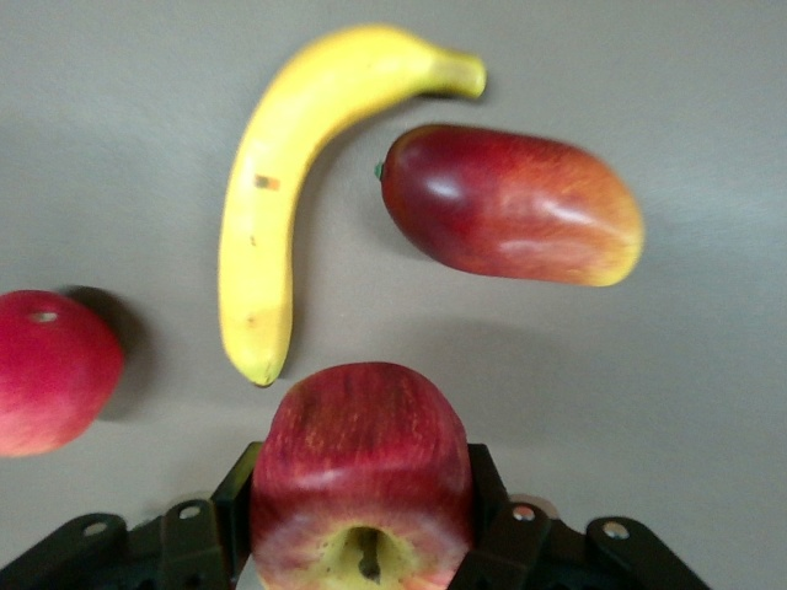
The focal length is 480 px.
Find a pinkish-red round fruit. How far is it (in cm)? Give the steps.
Pixel: (62, 357)
Endpoints: (62, 295), (62, 445)
Span in pixels = 445 - 295 = 150 px
Real span: about 7.3 cm
Depth = focal length * real span / span in pixels = 480 * 7.3 / 150 = 23.4 cm
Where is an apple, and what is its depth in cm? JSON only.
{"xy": [362, 482], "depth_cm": 11.3}
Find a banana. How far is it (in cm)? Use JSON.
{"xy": [359, 70], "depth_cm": 20.3}
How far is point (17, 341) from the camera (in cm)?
21.1
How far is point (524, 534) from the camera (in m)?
0.105
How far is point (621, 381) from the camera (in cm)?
26.6
